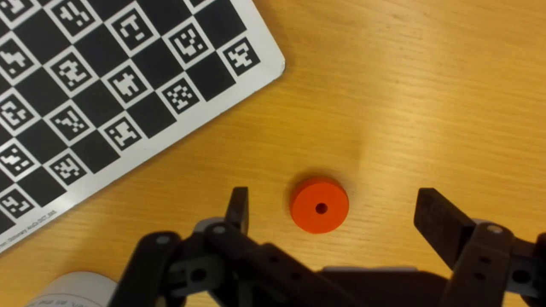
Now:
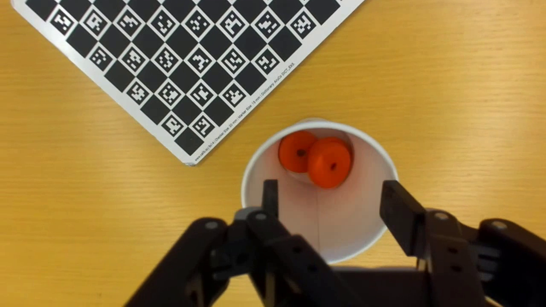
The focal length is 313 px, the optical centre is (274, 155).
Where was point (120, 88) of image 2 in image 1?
out of view
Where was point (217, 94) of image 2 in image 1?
out of view
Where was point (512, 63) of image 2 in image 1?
[325, 249]
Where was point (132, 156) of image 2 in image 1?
out of view
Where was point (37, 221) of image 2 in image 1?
out of view
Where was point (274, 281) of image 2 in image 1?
on the gripper
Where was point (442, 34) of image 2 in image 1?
[252, 207]
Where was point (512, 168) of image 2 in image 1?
out of view
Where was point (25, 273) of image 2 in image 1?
out of view
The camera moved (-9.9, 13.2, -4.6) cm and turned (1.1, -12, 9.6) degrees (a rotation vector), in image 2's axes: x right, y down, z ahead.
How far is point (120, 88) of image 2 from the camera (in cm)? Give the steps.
Same point in image 1: out of view, so can't triangulate
Depth: about 27.3 cm
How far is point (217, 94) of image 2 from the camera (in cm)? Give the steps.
Same point in image 1: out of view, so can't triangulate
Depth: about 27.0 cm
